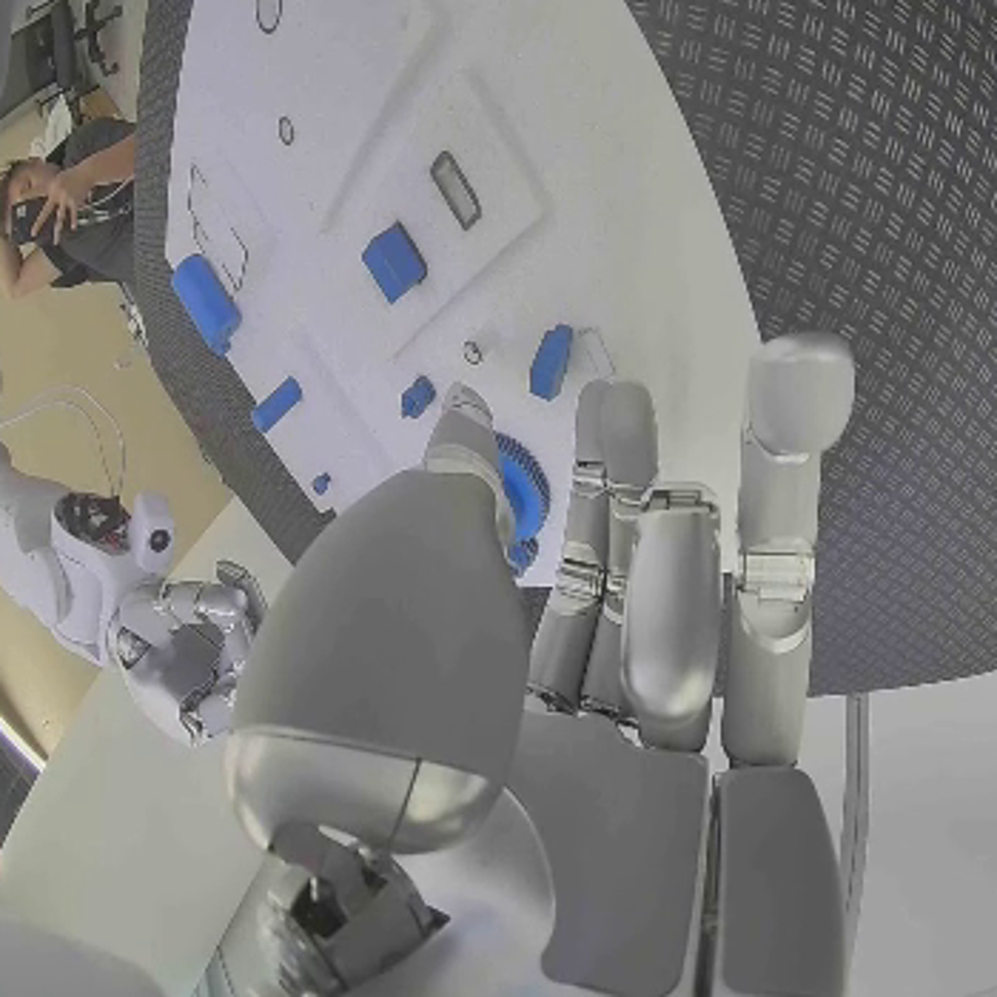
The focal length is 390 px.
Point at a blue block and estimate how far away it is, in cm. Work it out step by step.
Position in the image: (391, 257)
Edges: (379, 238), (409, 286)
Span in the image = √((409 − 379)² + (286 − 238)²) = 57 px
True span ≈ 2.1 cm
Depth = focal length × true span / span in the image = 390 × 2.1 / 57 = 14.4 cm
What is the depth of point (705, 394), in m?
0.139
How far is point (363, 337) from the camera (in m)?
0.201
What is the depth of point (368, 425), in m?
0.243
